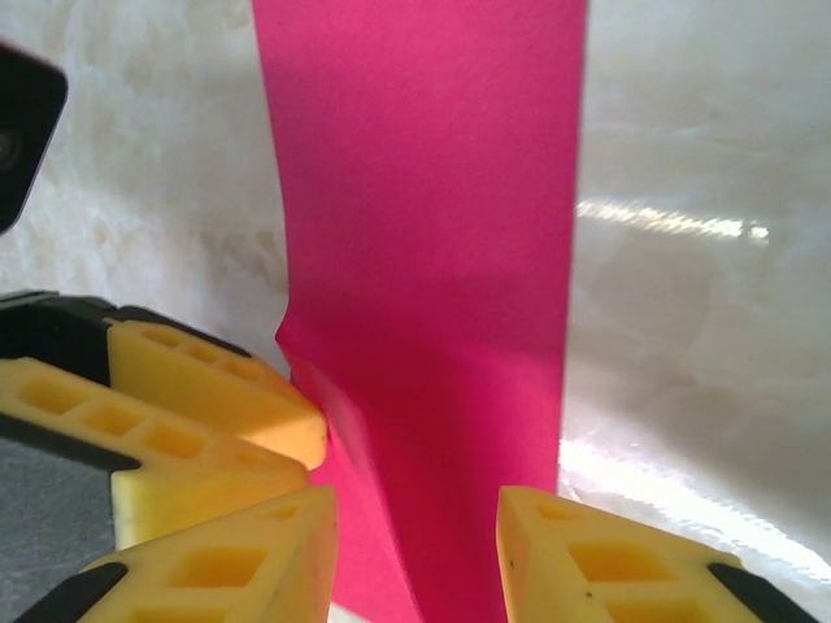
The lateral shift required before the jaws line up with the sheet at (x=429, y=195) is 3 millimetres to the right.
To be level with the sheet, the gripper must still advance 58 millimetres.
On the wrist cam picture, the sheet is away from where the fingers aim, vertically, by 44 millimetres up.
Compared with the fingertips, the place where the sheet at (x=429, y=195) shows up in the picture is higher.
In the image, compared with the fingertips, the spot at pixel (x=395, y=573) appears lower.
